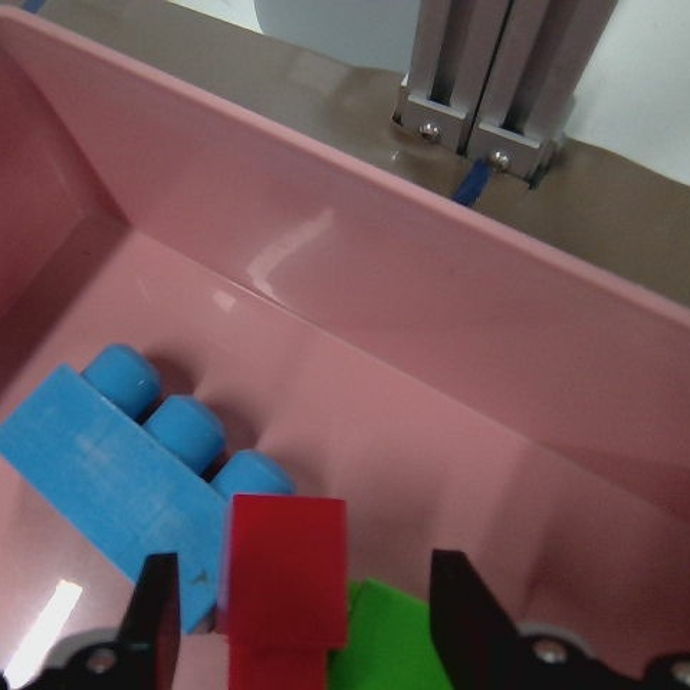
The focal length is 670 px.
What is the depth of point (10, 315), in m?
0.283
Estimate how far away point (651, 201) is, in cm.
27.3
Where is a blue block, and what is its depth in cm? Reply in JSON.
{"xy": [115, 446], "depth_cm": 22.4}
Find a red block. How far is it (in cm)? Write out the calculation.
Location: (288, 574)
Opposite edges: (227, 591), (347, 591)
Span in the image = 347 - 227 = 120 px
Real span ≈ 2.7 cm
Distance = focal length × real span / span in the image = 670 × 2.7 / 120 = 15.1 cm
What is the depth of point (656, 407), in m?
0.184
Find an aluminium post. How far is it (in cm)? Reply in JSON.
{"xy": [489, 71], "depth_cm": 24.6}
